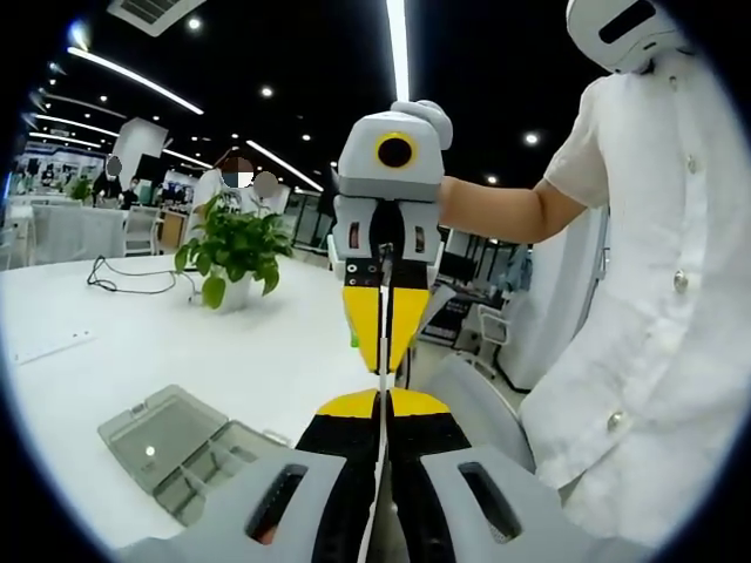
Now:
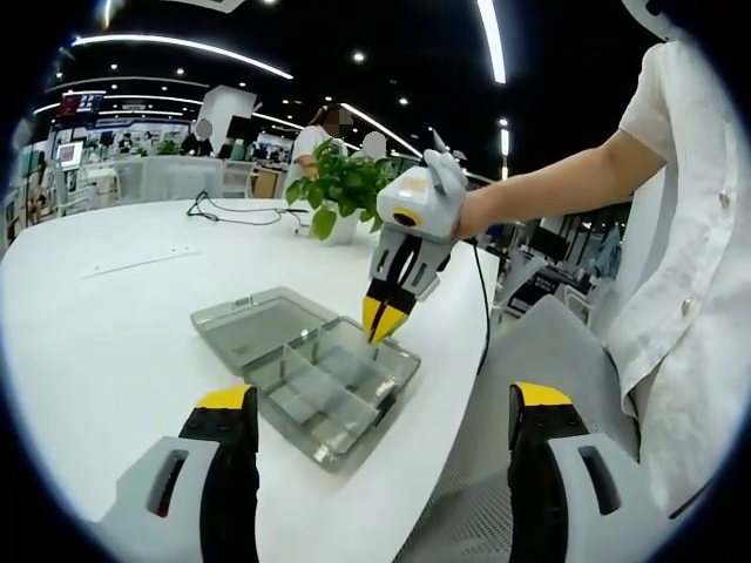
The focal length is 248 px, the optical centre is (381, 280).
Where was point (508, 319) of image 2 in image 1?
[425, 348]
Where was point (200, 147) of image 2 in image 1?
[109, 188]
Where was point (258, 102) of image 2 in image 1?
[169, 138]
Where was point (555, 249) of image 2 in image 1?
[464, 271]
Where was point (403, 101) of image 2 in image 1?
[306, 137]
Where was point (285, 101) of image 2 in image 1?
[194, 138]
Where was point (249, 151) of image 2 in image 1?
[156, 193]
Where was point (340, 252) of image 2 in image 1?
[233, 322]
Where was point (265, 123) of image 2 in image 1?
[175, 161]
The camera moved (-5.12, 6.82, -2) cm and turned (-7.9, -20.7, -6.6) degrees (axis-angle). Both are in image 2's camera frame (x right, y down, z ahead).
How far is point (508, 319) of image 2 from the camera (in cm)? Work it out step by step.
Same point in image 1: (425, 348)
Lens distortion: too large to triangulate
Estimated depth ≈ 243.0 cm
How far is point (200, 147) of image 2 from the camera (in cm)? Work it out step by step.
Same point in image 1: (109, 188)
Lens distortion: too large to triangulate
Estimated depth ≈ 252.4 cm
